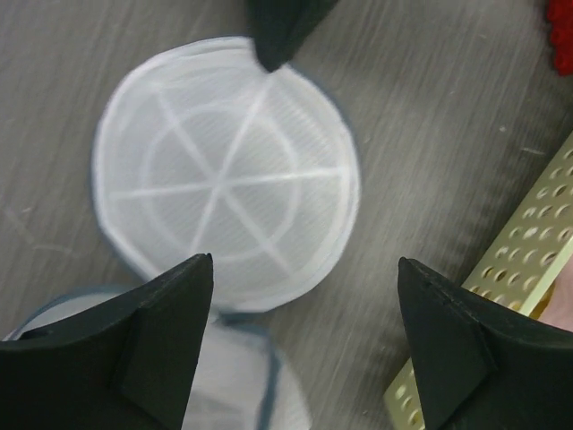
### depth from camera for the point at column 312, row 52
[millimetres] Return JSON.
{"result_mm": 250}

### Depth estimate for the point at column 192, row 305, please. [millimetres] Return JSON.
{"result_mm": 125}

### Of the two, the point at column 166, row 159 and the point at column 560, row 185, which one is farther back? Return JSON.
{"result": "point at column 166, row 159"}

